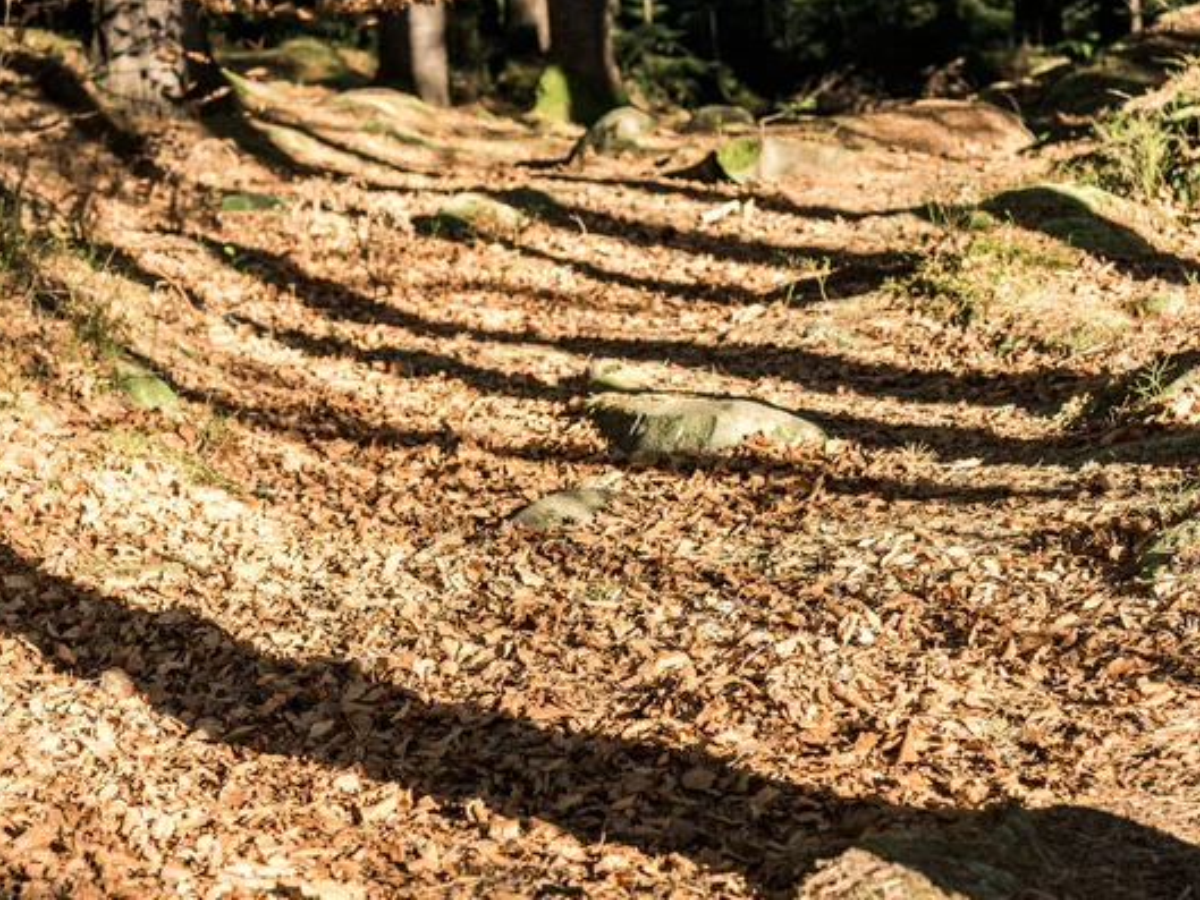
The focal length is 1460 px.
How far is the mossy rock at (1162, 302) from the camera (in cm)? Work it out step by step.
Opposite edges: (1133, 307), (1186, 299)
Physical size: about 36.6 cm
Size in the image = sqrt((1186 - 1133)^2 + (307 - 299)^2) = 54 px
Distance = focal length * physical size / size in the image = 1460 * 36.6 / 54 = 989.6 cm
